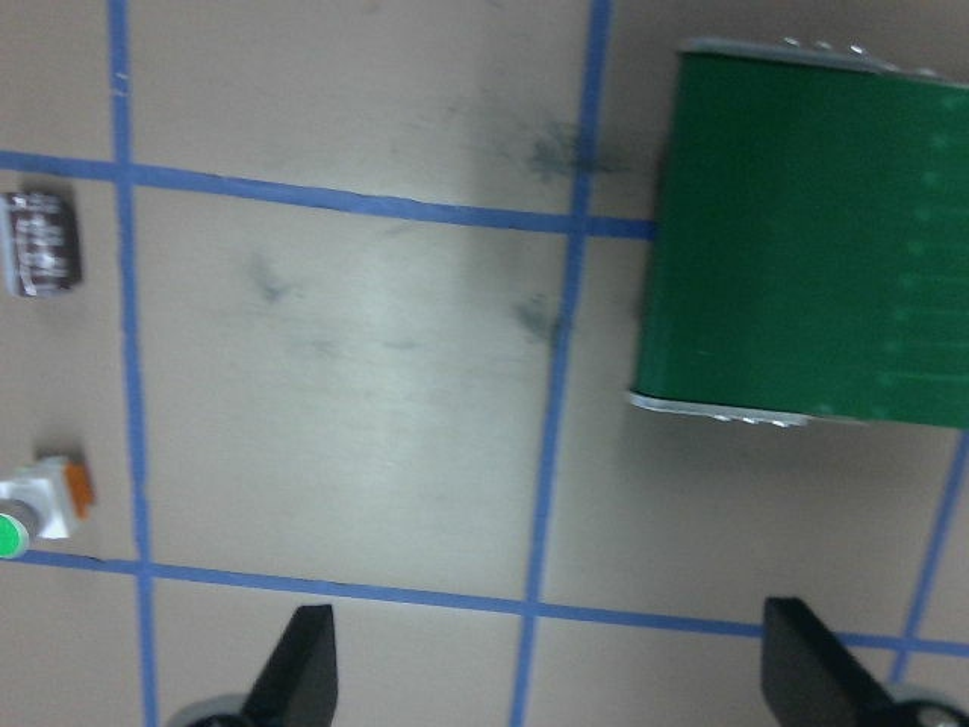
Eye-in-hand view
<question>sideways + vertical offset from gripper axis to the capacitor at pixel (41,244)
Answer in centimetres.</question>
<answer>Left: 25 centimetres, then up: 10 centimetres.</answer>
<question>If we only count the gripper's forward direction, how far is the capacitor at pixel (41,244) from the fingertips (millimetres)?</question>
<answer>220 millimetres.</answer>
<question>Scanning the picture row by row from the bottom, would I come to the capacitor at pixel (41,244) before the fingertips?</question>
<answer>No.</answer>
